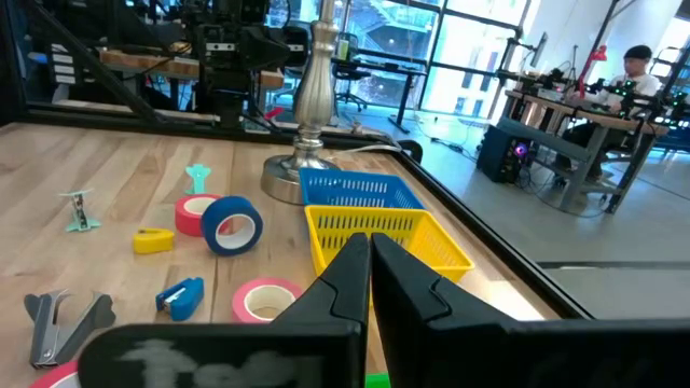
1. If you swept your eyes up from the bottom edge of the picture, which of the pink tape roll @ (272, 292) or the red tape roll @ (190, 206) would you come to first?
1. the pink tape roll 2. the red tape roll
1
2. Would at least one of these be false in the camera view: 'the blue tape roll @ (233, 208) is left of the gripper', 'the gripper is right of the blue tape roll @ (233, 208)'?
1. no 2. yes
1
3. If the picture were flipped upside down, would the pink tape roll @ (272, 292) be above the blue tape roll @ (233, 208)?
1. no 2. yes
2
